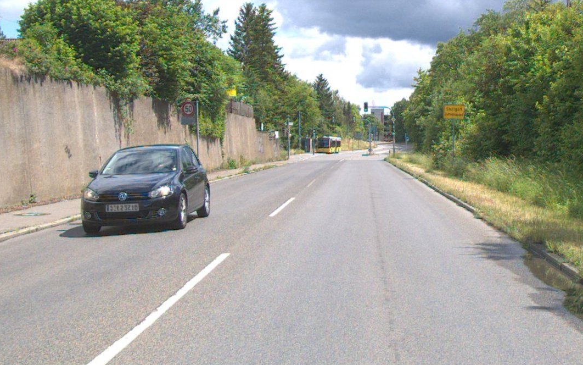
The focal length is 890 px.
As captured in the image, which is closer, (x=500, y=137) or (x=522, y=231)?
(x=522, y=231)

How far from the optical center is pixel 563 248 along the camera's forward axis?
37.8ft

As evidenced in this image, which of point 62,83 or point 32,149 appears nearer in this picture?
point 32,149

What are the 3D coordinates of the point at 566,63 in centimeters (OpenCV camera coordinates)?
(983, -405, 3084)

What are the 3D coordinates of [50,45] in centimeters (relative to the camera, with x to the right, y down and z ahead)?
(-723, -395, 2753)

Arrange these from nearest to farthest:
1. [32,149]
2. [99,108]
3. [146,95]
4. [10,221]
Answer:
[10,221] → [32,149] → [99,108] → [146,95]

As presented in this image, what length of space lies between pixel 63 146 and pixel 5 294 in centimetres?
1654

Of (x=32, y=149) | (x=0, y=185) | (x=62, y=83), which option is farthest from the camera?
(x=62, y=83)

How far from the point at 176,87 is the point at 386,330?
3173 centimetres

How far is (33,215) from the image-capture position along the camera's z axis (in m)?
20.5

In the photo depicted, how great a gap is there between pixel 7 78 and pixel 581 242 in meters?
15.4

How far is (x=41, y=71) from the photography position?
2417 cm

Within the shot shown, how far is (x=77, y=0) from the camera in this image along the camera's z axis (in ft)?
102

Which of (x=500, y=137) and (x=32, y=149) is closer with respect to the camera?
(x=32, y=149)

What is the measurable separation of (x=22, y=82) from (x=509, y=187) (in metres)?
14.0

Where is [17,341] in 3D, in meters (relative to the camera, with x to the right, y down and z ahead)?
(-2.14, 1.18, 7.30)

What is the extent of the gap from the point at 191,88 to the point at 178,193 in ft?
86.2

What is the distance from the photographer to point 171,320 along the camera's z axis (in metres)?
7.73

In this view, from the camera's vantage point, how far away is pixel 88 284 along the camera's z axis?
1008cm

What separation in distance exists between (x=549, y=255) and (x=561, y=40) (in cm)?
2393

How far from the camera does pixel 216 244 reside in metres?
13.2

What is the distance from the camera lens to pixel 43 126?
2435cm

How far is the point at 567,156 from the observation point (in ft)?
87.8
